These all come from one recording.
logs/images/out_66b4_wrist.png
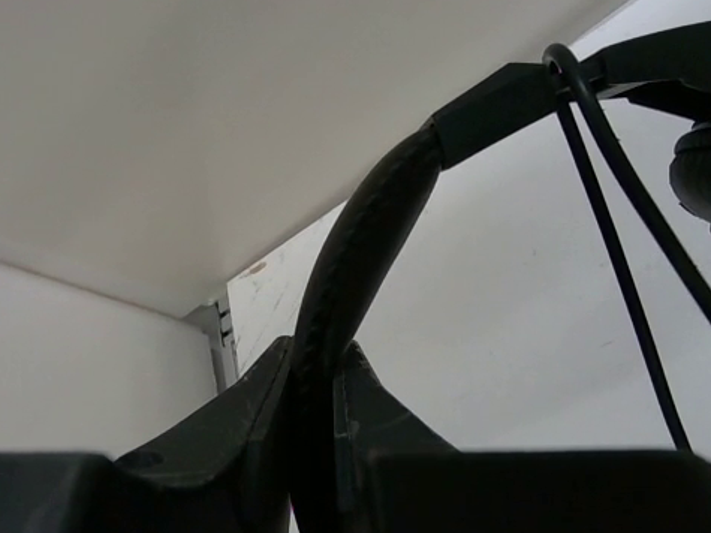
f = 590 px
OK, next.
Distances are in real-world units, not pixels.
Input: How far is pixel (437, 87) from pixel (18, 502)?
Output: 59.2cm
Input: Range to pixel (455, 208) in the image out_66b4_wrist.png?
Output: 58.0cm
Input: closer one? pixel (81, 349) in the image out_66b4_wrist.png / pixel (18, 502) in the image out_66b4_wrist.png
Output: pixel (18, 502) in the image out_66b4_wrist.png
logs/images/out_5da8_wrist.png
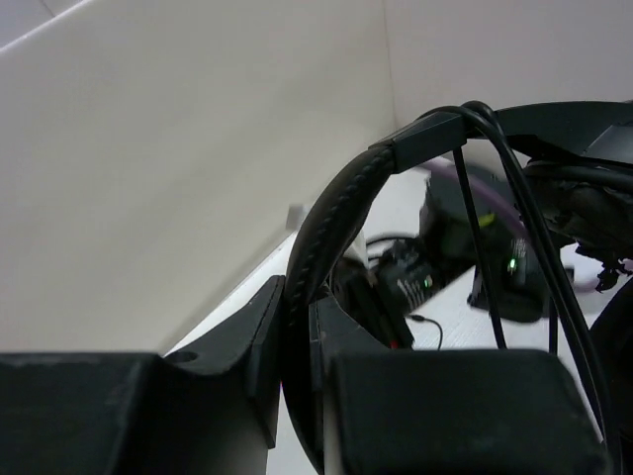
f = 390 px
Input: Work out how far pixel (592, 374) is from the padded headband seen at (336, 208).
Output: 9.0cm
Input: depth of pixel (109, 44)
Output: 47.4cm
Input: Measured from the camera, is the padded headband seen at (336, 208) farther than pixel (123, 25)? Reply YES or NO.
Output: NO
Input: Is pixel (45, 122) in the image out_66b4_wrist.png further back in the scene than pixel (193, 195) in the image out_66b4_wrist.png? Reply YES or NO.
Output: NO
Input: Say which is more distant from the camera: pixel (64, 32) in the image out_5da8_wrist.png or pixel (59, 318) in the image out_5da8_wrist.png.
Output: pixel (59, 318) in the image out_5da8_wrist.png
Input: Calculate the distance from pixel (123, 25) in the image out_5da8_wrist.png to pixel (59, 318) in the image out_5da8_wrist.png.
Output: 43.2cm
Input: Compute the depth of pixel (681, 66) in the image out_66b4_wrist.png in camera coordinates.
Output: 11.1cm
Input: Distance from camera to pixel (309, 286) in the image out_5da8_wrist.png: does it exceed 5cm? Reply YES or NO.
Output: YES
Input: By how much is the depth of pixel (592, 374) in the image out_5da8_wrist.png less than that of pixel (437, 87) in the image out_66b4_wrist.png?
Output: 47.1cm
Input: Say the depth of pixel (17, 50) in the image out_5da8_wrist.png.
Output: 42.1cm
